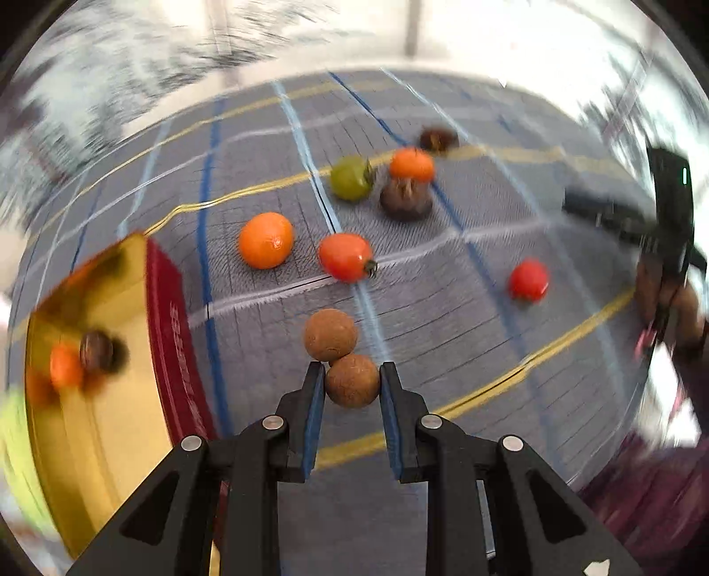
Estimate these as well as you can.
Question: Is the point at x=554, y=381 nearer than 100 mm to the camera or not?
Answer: No

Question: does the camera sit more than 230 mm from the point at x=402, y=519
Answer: No

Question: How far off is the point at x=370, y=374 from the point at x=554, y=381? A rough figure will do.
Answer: About 15 cm apart.

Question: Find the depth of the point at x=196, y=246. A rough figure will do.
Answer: 19 cm from the camera.

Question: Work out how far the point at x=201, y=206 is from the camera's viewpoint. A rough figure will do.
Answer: 21 cm or so.

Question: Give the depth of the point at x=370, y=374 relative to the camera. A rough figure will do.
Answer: Close to 11 cm.

